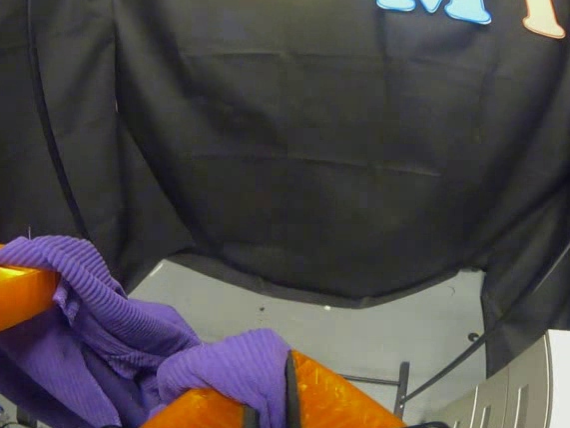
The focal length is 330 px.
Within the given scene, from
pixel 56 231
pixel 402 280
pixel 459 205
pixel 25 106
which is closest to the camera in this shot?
pixel 25 106

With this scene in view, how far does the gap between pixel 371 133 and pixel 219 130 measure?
1.546 feet

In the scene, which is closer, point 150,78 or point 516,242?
point 150,78

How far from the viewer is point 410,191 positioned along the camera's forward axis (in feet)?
3.19

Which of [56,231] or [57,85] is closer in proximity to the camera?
[57,85]

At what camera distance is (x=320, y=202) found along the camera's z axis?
102.6 centimetres

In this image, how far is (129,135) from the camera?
101.7 centimetres

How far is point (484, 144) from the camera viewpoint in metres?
0.86

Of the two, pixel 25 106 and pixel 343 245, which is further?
pixel 343 245

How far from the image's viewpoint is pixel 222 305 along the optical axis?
1085mm

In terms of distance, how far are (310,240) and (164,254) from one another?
1.898ft

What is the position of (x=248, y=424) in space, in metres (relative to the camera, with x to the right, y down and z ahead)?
(-0.011, 0.078, 0.083)

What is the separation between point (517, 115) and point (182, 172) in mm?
1164

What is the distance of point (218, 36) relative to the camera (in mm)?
820

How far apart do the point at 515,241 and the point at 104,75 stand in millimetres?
1695

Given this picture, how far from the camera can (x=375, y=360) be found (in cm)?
92.1

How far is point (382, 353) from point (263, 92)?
3.325ft

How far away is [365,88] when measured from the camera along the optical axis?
83.9 centimetres

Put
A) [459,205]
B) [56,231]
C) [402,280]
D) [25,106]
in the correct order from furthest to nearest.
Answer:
[402,280], [459,205], [56,231], [25,106]

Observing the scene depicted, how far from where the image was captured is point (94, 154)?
0.89 m

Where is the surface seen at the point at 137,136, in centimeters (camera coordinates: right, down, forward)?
(-52.2, -31.0, 102.0)

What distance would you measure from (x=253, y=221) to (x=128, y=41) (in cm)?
84.8

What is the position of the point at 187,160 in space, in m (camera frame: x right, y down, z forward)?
(-0.331, -0.205, 1.036)
